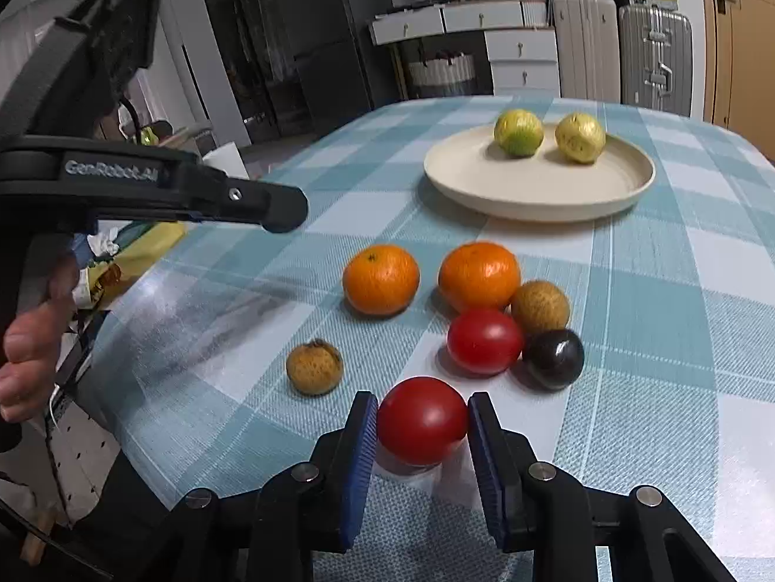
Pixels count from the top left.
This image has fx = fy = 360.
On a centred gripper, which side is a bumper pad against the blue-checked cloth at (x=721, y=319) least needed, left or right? left
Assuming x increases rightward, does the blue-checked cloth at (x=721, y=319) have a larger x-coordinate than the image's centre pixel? yes
